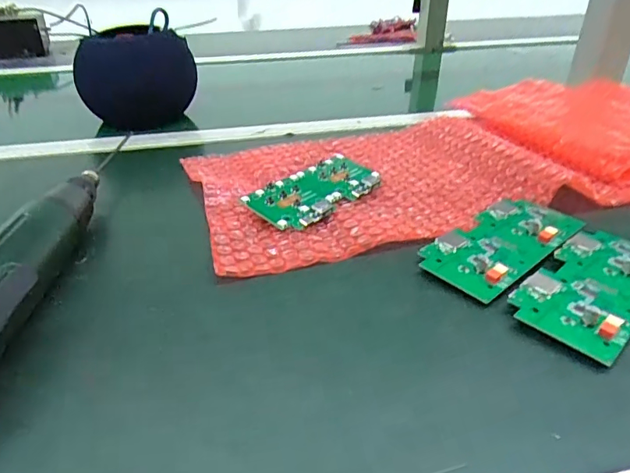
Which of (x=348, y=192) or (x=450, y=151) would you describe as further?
(x=450, y=151)

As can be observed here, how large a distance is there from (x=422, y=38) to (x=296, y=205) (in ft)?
2.436

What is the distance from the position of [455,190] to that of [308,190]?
116 mm

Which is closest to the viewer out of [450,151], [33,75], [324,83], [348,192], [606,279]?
[606,279]

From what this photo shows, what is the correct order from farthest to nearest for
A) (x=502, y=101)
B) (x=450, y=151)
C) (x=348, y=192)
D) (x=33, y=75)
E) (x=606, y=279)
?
(x=33, y=75), (x=502, y=101), (x=450, y=151), (x=348, y=192), (x=606, y=279)

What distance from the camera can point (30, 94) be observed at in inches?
42.11

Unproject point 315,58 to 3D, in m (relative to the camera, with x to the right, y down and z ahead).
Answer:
(0.000, -0.343, 0.925)

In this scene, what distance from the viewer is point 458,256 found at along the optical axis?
0.294 meters

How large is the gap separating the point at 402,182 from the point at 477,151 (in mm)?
78

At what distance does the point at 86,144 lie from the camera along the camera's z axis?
497 mm

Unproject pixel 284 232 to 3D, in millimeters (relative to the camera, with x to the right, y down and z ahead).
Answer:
(-20, -2, 321)

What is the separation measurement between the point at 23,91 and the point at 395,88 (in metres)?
0.833

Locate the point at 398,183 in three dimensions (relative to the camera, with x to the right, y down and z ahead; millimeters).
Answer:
(67, -43, 391)

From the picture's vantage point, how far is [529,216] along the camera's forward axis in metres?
0.332

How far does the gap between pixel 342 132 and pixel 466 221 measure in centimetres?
20.3

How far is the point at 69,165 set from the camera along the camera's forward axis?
475 mm

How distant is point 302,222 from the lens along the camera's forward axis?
1.074ft

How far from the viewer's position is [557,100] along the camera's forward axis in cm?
51.1

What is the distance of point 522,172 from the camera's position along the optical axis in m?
0.370

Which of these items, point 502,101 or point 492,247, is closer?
point 492,247

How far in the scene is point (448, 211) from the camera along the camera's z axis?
1.155 feet

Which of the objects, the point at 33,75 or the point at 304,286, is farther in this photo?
the point at 33,75

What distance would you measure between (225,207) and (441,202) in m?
0.162
